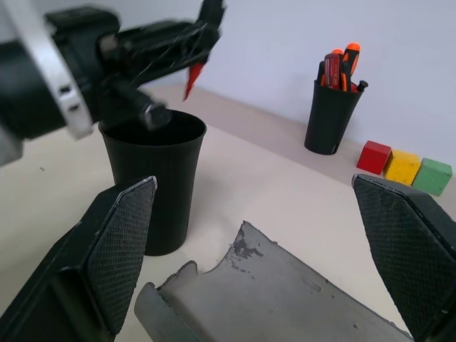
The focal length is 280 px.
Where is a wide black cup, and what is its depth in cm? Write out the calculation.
Position in the image: (330, 133)
Edge pixels: (323, 154), (338, 90)
Apparent size = sqrt((338 - 323)**2 + (154 - 90)**2) = 66 px
True size ~ 10.8 cm
Distance from the camera = focal length * true size / apparent size = 280 * 10.8 / 66 = 45.8 cm
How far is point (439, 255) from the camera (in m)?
0.061
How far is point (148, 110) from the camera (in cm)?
13.9
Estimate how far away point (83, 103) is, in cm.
14.5
